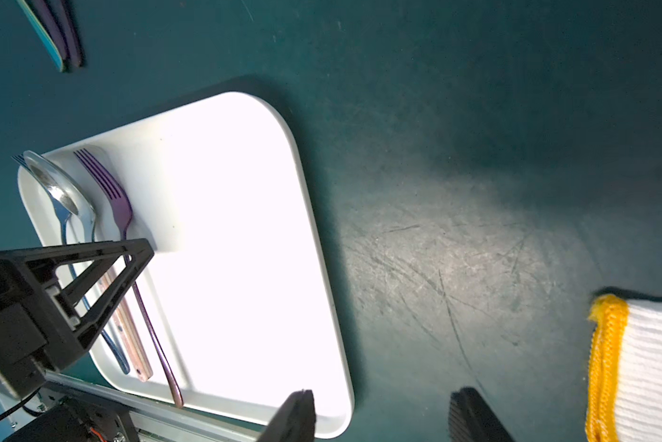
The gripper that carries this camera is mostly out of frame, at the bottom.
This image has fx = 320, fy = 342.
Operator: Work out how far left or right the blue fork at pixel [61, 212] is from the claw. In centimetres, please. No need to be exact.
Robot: 29 left
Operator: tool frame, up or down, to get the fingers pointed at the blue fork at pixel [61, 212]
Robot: down
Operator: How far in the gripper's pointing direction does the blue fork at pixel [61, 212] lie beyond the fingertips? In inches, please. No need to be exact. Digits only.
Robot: 8
